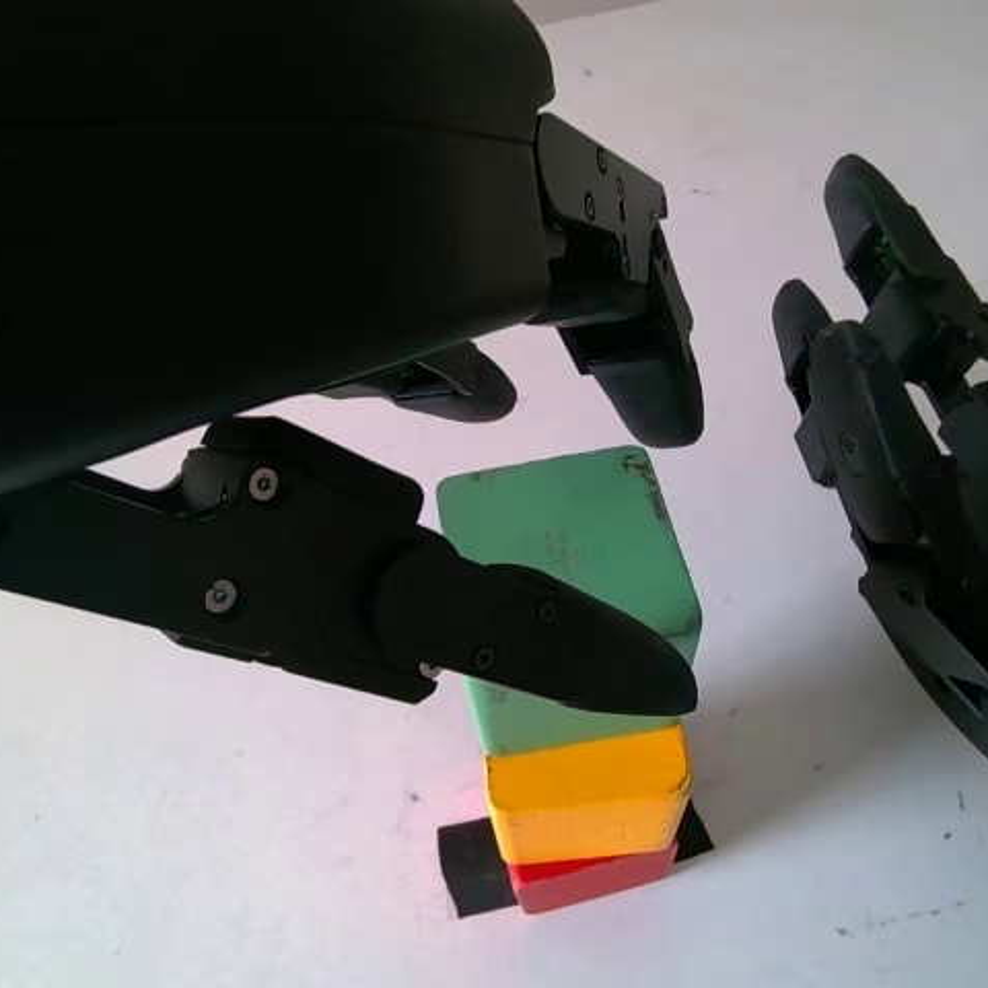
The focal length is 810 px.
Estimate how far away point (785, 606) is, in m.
0.302
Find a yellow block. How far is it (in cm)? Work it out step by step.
Location: (606, 797)
Endpoints: (493, 815), (688, 784)
Apparent size = √((688 - 493)² + (815 - 784)²) = 197 px
Actual size ≈ 4.5 cm
Depth = focal length × actual size / apparent size = 810 × 4.5 / 197 = 18.5 cm
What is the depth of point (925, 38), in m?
0.438
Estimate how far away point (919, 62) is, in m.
0.430
